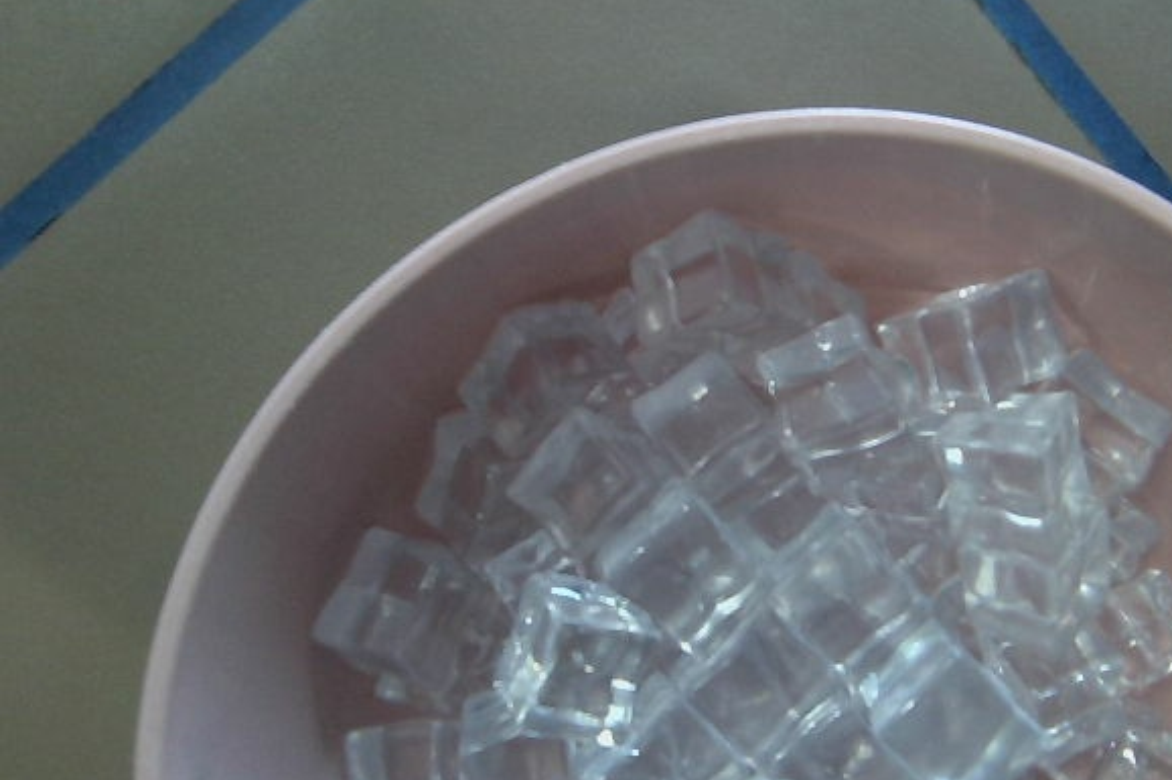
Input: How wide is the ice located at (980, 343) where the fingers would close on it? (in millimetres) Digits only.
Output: 26
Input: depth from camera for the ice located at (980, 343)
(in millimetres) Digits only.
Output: 173
